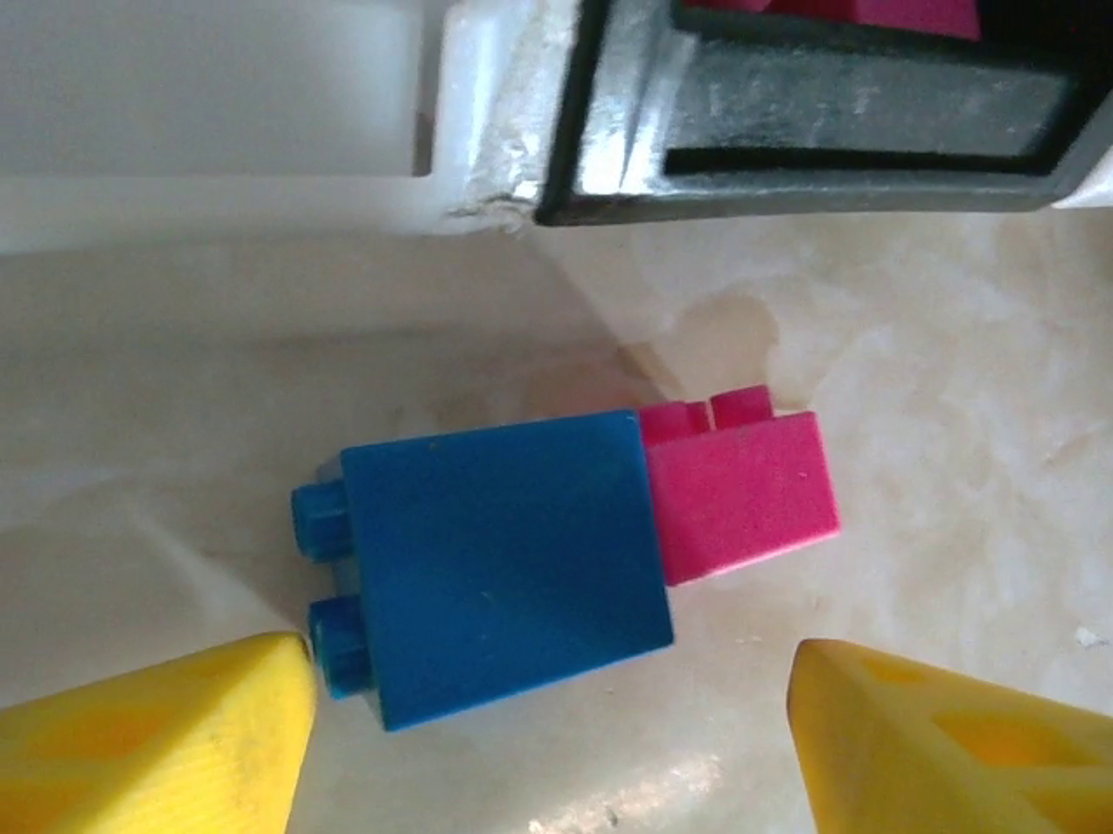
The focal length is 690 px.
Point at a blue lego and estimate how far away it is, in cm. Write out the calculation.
Location: (493, 555)
Opposite edges: (460, 432), (502, 697)
Apparent size = √((502 - 460)² + (697 - 432)²) = 268 px
Physical size ≈ 3.1 cm
Distance from the camera = focal length × physical size / apparent size = 690 × 3.1 / 268 = 8.0 cm
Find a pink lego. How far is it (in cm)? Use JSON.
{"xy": [743, 494], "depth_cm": 9.6}
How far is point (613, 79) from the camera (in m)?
0.079
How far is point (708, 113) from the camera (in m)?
0.090
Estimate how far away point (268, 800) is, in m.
0.081
